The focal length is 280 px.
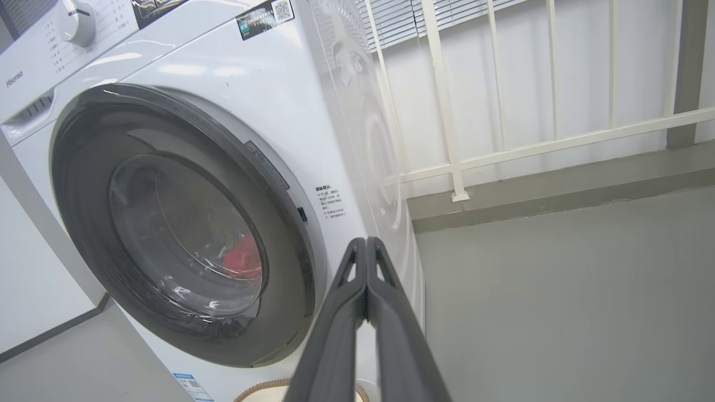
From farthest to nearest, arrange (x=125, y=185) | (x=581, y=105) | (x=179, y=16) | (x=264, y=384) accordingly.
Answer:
(x=581, y=105) > (x=264, y=384) > (x=125, y=185) > (x=179, y=16)

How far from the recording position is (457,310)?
776 millimetres

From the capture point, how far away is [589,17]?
0.936m

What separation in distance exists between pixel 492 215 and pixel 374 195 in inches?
34.91

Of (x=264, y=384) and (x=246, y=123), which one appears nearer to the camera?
(x=246, y=123)

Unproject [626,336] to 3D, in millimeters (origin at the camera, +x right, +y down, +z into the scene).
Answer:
(572, 237, 553)

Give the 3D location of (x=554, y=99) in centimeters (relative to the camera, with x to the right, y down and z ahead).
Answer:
(78.3, -49.7, 105.6)

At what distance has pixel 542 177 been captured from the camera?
1.224 meters

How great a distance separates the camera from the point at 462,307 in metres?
0.778

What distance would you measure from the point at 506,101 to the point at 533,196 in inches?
16.25

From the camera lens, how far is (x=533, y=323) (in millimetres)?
659

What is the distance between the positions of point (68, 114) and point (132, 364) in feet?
3.454

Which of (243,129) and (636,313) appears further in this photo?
(636,313)

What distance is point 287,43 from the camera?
11.36 inches

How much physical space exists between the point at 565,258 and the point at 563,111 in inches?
25.75

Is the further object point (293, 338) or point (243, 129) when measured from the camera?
point (293, 338)

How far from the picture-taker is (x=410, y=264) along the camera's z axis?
69.7 cm

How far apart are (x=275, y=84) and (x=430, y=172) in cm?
106.6

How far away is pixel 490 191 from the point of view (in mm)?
1271

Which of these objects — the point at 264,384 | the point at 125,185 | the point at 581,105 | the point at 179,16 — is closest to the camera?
the point at 179,16

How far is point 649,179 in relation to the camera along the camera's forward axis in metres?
0.930

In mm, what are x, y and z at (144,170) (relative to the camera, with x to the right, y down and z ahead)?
(-323, -83, 409)

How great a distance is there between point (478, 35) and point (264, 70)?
110.1cm
